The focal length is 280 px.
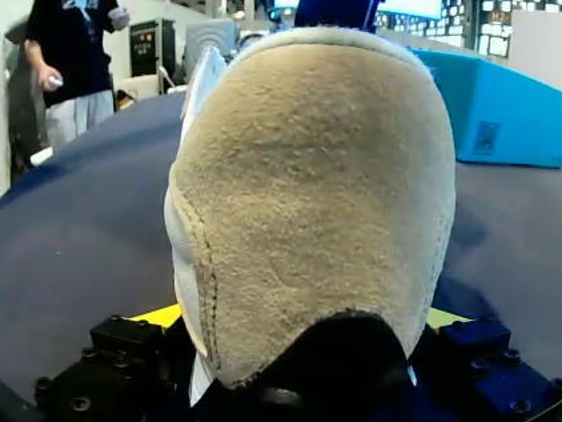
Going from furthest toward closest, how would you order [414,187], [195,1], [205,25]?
[195,1] → [205,25] → [414,187]

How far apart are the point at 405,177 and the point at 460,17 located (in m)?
7.27

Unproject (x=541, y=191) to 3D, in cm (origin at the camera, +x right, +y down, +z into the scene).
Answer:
(33.6, -2.3, 24.6)

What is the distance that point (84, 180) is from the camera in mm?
271

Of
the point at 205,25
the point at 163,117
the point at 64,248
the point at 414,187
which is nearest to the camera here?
the point at 414,187

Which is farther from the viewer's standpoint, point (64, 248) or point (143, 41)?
point (143, 41)

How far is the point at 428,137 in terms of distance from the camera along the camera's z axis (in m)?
0.06

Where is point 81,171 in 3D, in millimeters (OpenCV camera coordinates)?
(-261, -49, 296)

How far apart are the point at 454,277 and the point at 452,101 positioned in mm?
278

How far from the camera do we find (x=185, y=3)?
4.70 m

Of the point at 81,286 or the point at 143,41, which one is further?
the point at 143,41

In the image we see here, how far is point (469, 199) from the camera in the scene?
231 millimetres

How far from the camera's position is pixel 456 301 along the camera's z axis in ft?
0.43

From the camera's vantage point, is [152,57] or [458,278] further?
[152,57]

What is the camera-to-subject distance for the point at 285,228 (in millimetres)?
57

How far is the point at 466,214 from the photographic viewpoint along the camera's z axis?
0.21 meters

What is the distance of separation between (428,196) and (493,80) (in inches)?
13.05

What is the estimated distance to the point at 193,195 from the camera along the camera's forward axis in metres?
0.06

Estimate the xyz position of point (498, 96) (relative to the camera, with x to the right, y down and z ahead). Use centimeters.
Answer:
(27.7, -14.7, 25.7)

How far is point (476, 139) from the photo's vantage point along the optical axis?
0.957ft

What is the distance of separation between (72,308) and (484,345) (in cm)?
19.7

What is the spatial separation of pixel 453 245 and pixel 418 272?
0.14m

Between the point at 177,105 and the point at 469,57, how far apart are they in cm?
59.3
